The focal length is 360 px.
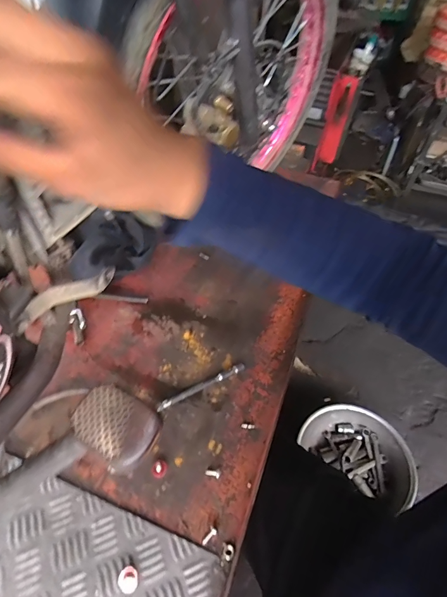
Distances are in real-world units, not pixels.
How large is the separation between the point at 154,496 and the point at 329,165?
2.003 m

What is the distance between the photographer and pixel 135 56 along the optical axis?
1.410ft

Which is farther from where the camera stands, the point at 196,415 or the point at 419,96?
the point at 419,96

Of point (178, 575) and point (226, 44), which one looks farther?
point (226, 44)

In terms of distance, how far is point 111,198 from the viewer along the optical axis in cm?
20.8

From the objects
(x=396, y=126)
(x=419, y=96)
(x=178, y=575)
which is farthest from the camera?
(x=396, y=126)

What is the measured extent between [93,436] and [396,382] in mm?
1076

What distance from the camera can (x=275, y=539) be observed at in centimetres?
54.7

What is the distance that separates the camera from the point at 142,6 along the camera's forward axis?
39.4 cm

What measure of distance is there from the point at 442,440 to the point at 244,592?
2.015 feet

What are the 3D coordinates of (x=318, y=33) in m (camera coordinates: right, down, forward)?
(0.172, -0.482, 0.652)

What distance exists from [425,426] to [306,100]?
0.869 metres

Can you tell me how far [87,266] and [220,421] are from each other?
0.363 meters

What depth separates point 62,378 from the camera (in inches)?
22.10

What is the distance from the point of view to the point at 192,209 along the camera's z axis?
238mm

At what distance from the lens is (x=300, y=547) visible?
54.0 cm

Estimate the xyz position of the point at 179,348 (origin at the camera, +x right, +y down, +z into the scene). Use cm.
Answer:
(-7.5, 8.4, 60.9)

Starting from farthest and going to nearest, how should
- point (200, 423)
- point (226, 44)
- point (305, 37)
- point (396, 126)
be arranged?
point (396, 126), point (305, 37), point (200, 423), point (226, 44)

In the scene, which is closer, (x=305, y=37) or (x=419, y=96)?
(x=305, y=37)

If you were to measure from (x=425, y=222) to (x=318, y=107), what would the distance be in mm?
731

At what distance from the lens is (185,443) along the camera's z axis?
1.637 feet

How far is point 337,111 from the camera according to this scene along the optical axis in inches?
66.86

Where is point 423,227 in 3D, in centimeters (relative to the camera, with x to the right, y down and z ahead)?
(89.5, -31.6, 160.6)
